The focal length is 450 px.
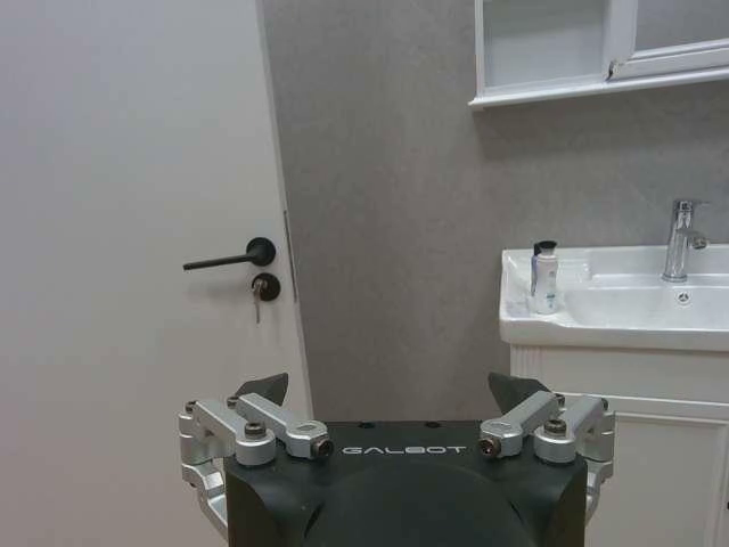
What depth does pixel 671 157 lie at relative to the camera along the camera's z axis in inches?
40.24

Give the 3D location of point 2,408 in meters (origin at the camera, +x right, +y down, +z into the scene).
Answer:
(-0.723, 0.257, 0.884)

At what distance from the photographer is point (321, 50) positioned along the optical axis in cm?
116.4

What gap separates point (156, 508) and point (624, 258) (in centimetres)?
122.7

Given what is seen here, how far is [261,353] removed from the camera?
2.729 feet

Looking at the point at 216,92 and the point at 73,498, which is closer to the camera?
the point at 216,92

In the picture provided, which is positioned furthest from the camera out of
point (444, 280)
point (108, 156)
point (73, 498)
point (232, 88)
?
point (444, 280)

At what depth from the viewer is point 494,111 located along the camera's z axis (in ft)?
3.609

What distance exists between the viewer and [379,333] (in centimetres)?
137.6

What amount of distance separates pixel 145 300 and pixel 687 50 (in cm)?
116.2

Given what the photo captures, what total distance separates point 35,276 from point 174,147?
0.396m

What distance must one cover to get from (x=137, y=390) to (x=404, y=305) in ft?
2.401

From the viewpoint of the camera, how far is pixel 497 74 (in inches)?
42.57

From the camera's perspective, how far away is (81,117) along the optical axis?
2.488ft

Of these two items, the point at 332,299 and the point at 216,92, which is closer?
the point at 216,92

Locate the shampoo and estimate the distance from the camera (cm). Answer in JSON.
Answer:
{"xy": [546, 277], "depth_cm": 86.2}

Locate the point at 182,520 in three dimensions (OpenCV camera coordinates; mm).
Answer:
(-396, 522, 962)

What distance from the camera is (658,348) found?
27.42 inches
